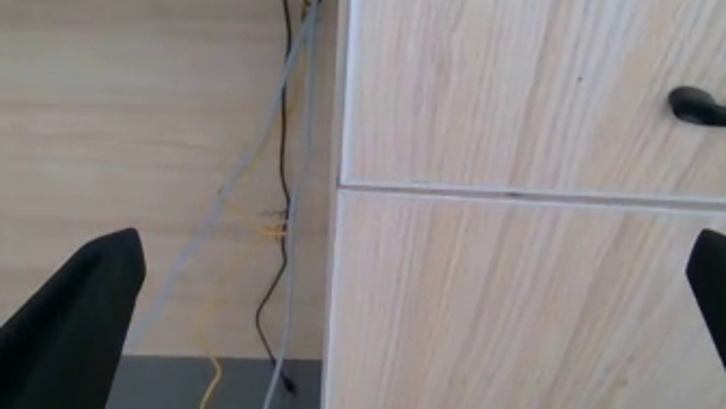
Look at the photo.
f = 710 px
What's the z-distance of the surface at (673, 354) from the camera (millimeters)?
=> 488
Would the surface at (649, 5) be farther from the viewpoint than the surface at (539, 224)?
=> no
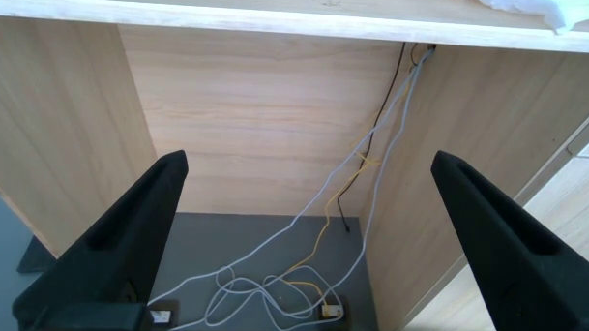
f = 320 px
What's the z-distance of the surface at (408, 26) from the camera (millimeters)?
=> 296
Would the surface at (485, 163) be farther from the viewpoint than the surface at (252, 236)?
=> no
